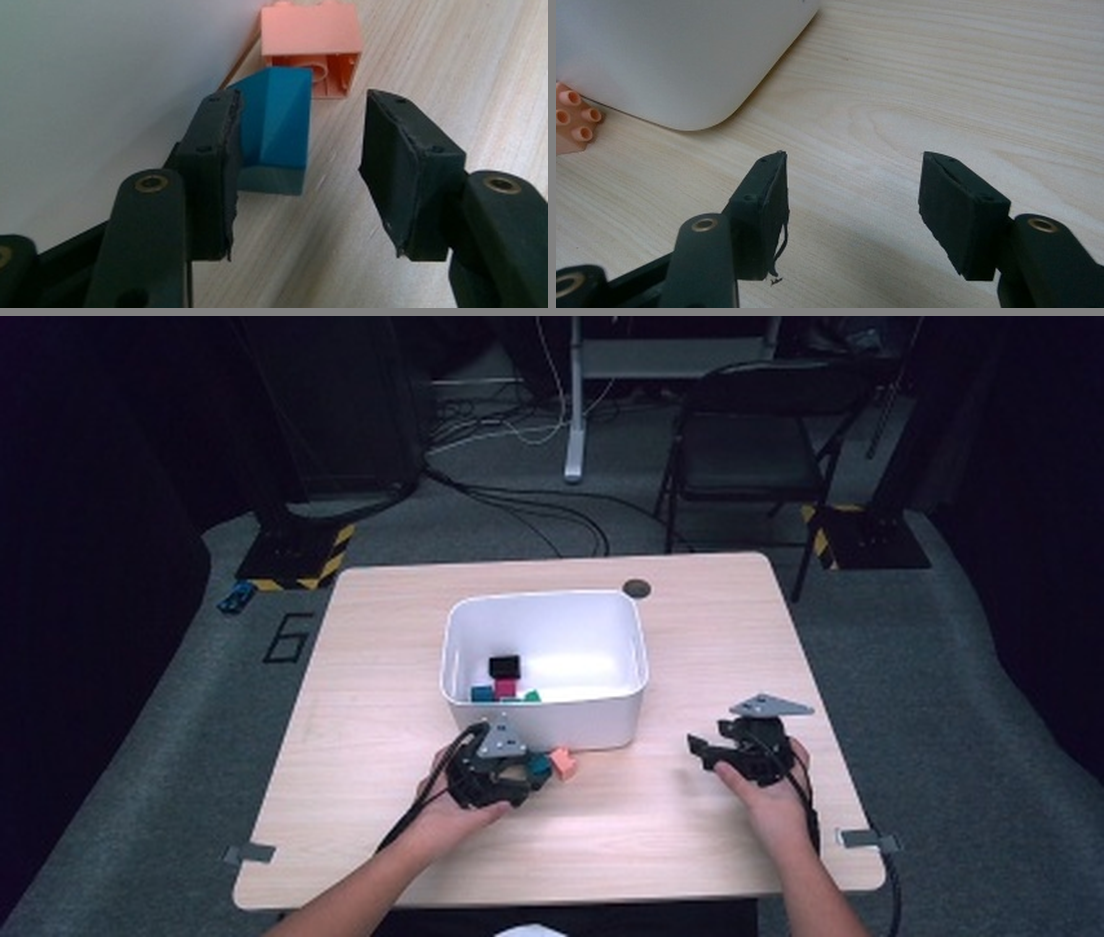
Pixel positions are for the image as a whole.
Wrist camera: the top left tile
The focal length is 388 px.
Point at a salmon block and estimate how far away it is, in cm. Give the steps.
Pixel: (314, 54)
Opposite edges: (262, 49), (361, 49)
Size in pixels = 361 - 262 = 99 px
Actual size ≈ 3.2 cm
Depth = focal length × actual size / size in pixels = 388 × 3.2 / 99 = 12.5 cm
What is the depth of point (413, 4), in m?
0.17
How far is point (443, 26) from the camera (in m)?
0.16
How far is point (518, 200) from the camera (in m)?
0.07
